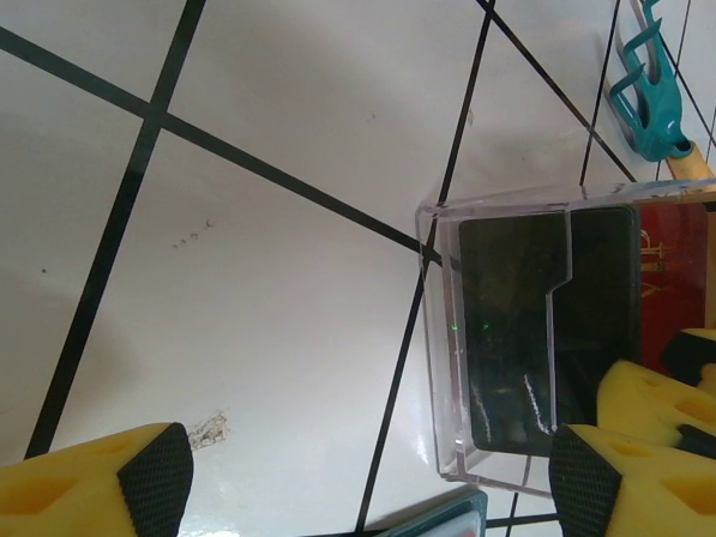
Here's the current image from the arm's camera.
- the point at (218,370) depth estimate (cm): 12.2
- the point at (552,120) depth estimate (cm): 22.1
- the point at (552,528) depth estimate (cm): 24.6
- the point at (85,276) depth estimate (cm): 10.1
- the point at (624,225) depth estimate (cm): 14.7
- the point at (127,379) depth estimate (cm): 10.8
